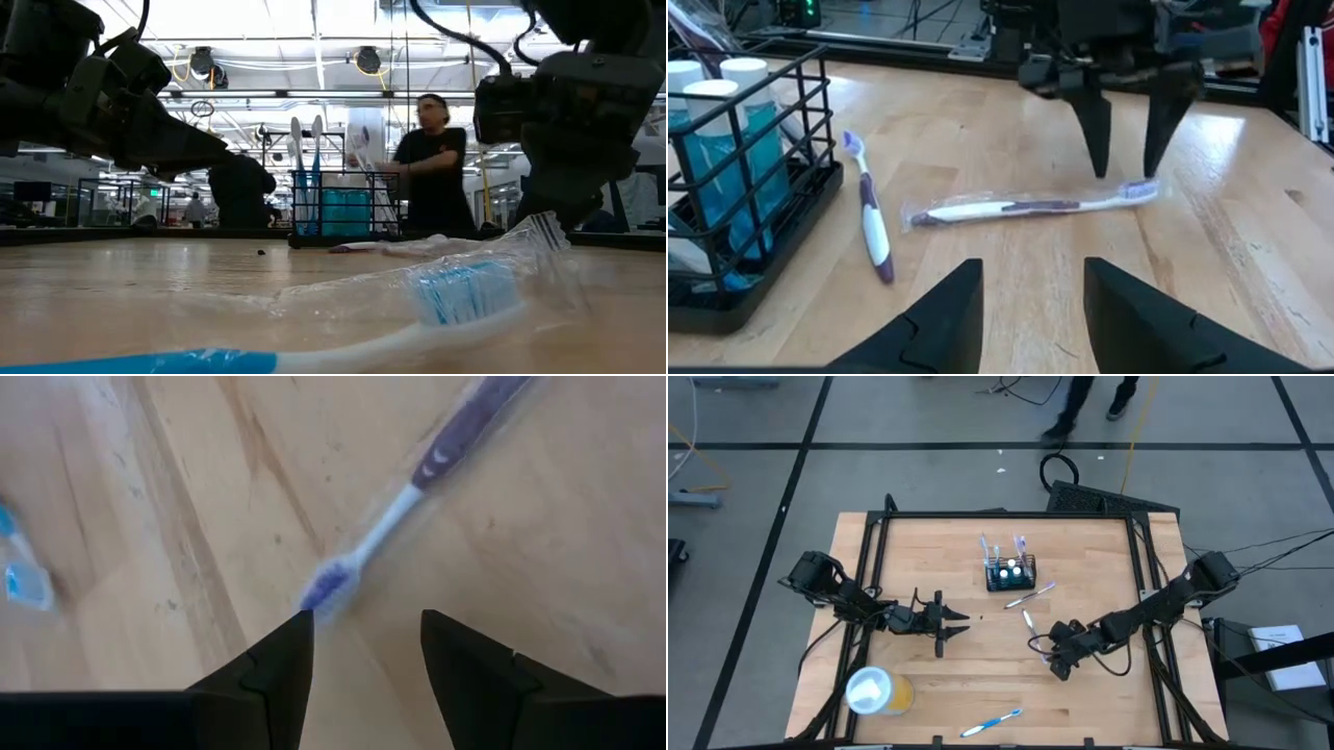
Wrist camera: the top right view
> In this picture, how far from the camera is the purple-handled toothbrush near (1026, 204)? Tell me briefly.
32.0cm from the camera.
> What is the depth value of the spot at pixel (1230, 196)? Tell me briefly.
Depth: 37.0cm.
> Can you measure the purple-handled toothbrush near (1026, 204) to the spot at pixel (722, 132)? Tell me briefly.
Estimated: 19.4cm.
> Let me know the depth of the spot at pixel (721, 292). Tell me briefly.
Estimated at 19.4cm.
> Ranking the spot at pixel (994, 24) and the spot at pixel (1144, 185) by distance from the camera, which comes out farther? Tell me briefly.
My answer is the spot at pixel (994, 24).
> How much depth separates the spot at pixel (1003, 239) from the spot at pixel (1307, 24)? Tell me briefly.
Approximately 26.5cm.
